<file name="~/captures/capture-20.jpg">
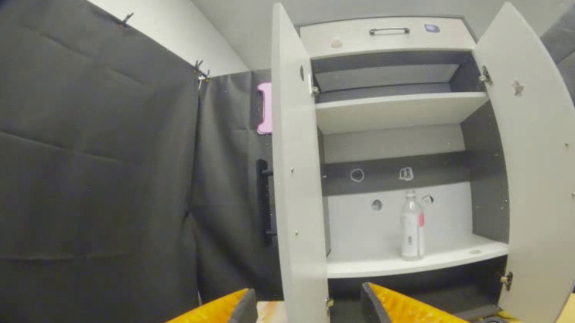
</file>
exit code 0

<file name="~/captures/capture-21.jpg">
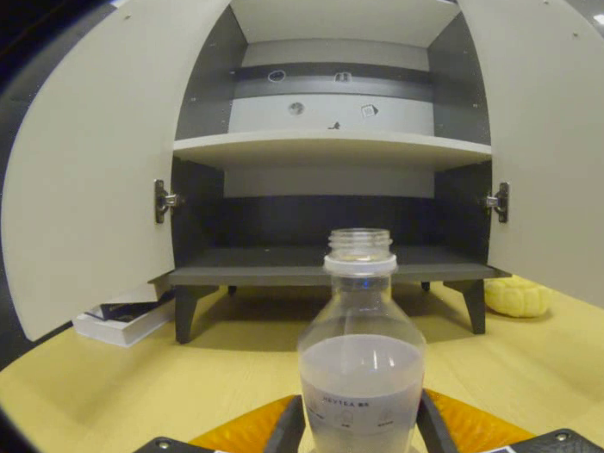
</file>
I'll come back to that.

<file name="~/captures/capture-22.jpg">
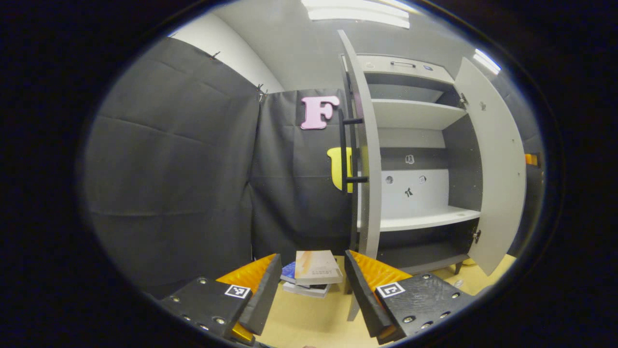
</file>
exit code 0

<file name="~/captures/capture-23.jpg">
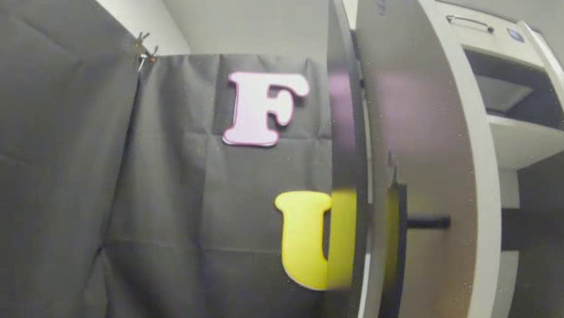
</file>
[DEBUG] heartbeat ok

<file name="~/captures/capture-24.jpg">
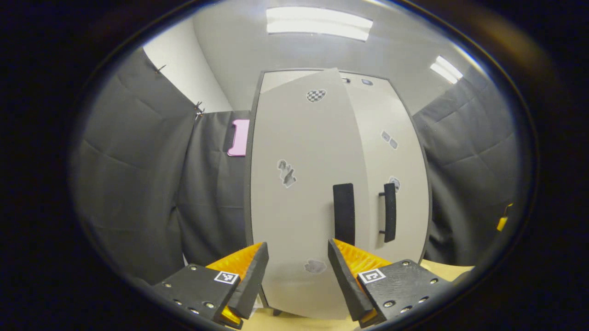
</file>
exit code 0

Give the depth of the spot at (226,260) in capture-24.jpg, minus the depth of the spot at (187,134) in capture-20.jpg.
-115.3 cm
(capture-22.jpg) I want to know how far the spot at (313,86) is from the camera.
268.2 cm
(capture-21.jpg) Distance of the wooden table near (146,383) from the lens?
27.1 cm
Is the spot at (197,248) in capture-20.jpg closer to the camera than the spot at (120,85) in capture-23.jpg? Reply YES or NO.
NO
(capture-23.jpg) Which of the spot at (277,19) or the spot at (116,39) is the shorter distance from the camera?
The spot at (116,39)
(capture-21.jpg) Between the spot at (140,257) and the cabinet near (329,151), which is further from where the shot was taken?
The cabinet near (329,151)
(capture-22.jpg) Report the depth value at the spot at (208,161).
71.3 cm
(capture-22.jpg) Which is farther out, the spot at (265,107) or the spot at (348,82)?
The spot at (265,107)
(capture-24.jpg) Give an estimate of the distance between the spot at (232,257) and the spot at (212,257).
87.5 cm
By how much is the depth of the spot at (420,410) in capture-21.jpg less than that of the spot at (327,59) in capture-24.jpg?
113.5 cm
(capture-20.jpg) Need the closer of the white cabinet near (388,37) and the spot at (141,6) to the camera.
The white cabinet near (388,37)
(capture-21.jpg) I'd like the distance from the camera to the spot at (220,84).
51.5 cm
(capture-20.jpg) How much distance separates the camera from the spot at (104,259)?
65.6 cm
